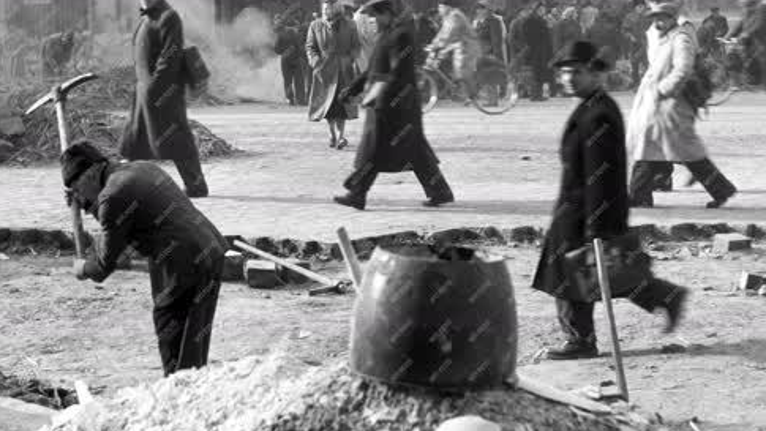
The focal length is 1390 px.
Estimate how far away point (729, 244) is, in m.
9.695
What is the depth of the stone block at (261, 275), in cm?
920.3
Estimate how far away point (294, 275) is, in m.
9.336
